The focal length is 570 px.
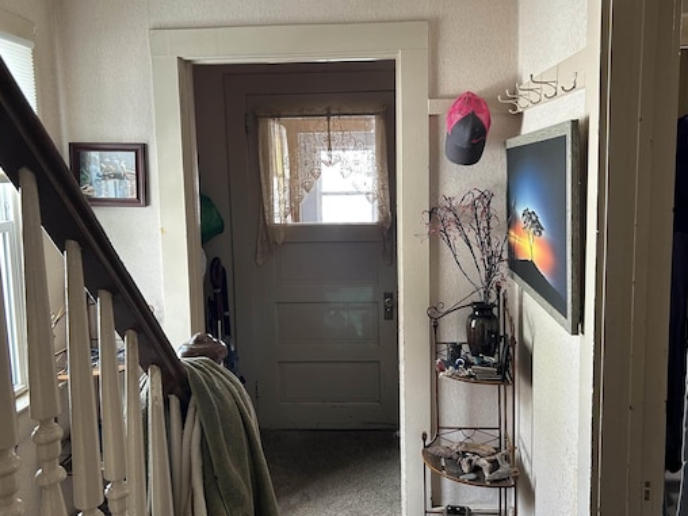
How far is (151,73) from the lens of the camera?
2.42 m

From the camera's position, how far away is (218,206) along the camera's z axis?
11.1ft

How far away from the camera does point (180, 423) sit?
1176 mm

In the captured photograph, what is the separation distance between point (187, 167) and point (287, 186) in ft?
2.97

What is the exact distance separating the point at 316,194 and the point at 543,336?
5.77ft

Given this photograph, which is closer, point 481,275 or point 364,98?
point 481,275

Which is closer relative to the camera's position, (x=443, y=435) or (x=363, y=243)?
(x=443, y=435)

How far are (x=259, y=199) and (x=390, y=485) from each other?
173 centimetres

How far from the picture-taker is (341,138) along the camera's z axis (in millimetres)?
3234

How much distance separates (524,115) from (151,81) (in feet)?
5.05

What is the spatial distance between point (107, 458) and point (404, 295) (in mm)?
1600

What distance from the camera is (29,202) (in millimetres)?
761

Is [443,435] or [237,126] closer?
[443,435]

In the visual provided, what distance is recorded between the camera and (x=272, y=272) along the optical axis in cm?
348

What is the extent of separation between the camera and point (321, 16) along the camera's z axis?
7.62 ft

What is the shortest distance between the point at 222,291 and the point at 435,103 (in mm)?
1730

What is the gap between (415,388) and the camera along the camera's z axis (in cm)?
245

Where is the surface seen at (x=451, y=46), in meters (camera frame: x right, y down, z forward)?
(0.43, -0.85, 2.29)

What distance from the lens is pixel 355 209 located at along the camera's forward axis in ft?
11.0

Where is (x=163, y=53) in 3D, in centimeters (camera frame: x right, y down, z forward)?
(-75, -85, 238)

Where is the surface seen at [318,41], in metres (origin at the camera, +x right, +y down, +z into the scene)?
(-0.10, -0.88, 2.31)
